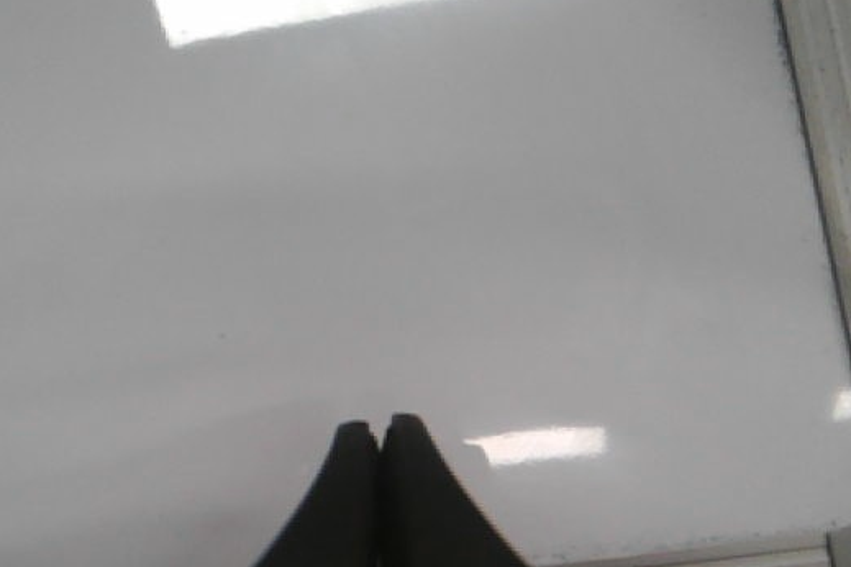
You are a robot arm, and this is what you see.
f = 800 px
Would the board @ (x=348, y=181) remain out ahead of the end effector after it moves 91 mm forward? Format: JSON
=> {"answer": false}
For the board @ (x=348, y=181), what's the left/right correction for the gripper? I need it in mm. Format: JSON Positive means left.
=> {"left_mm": 7}
